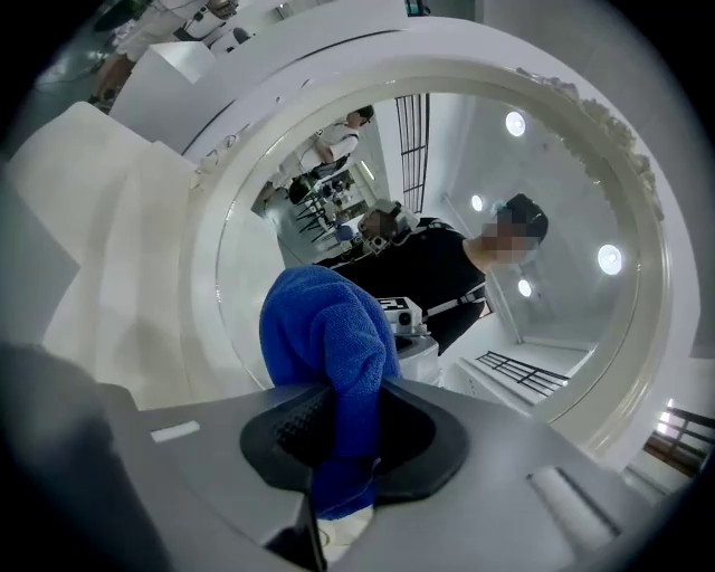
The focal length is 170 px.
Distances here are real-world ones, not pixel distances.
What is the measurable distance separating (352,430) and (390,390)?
3.5 cm

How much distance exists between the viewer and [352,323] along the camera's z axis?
0.311ft

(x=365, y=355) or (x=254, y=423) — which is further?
(x=365, y=355)

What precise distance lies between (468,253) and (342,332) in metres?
0.68

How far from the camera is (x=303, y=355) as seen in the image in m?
0.10

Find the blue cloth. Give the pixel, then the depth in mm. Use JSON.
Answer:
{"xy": [325, 331], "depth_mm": 94}

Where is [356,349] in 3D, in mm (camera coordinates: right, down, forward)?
(0, 34, 89)

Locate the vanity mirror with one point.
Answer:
[559, 169]

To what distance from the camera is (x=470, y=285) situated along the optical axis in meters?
0.57

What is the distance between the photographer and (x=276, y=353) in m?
0.10

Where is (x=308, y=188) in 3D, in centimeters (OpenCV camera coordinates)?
(-52.1, -107.0, 163.0)

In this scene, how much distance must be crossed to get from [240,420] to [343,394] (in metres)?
0.05

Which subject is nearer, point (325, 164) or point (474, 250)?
point (474, 250)

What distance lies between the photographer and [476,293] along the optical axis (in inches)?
22.14

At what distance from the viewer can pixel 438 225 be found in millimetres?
624

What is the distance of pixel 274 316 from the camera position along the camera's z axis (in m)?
0.10

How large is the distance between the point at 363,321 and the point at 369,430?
66mm

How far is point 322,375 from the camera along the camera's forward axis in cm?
9.5

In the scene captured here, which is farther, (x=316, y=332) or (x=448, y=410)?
(x=316, y=332)
